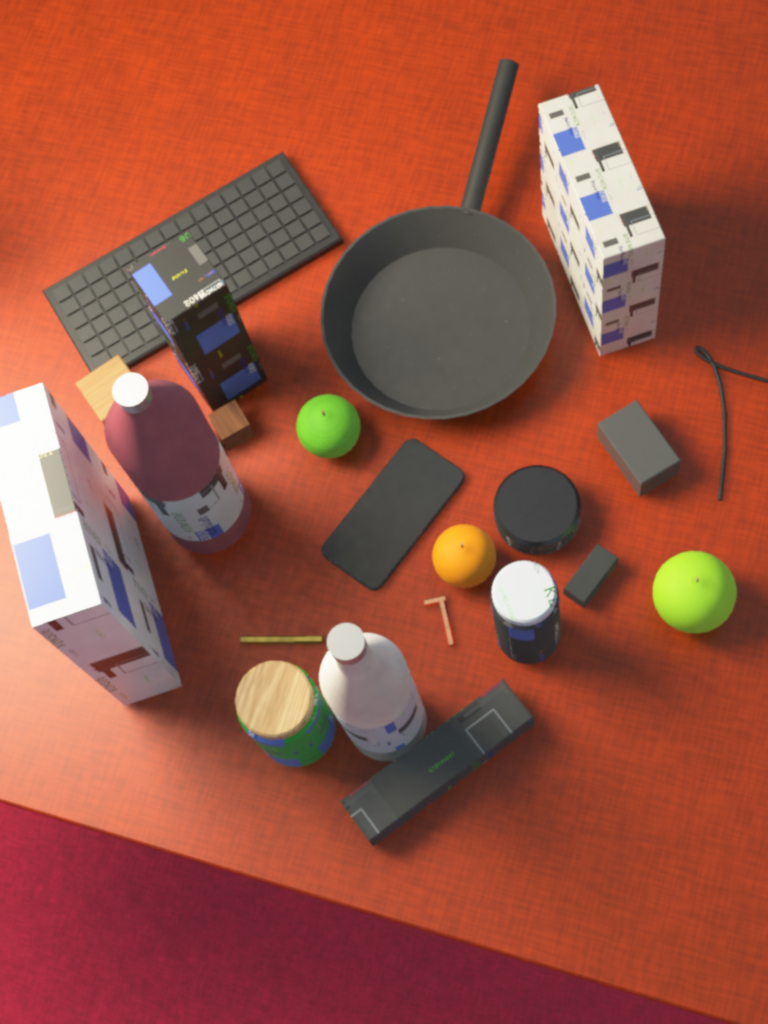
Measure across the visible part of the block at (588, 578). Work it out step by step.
True size ≈ 5.9 cm
Endpoints: (572, 600), (609, 552)
Size in pixels = √((609 - 572)² + (600 - 552)²) = 61 px
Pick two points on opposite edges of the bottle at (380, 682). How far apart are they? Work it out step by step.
True size ≈ 7.3 cm
Endpoints: (334, 712), (407, 666)
Size in pixels = √((407 - 334)² + (712 - 666)²) = 86 px
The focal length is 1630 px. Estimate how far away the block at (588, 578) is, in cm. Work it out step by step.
Distance from the camera = focal length × true size / size in pixels = 1630 × 5.9 / 61 = 157.7 cm
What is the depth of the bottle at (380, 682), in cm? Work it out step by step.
Distance from the camera = focal length × true size / size in pixels = 1630 × 7.3 / 86 = 138.4 cm
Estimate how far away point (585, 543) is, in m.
1.601
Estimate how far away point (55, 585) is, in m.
1.335
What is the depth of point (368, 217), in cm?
174.8
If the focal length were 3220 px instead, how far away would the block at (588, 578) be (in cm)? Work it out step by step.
Distance from the camera = focal length × true size / size in pixels = 3220 × 5.9 / 61 = 311.4 cm
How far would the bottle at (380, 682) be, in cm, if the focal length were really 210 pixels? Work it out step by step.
Distance from the camera = focal length × true size / size in pixels = 210 × 7.3 / 86 = 17.8 cm
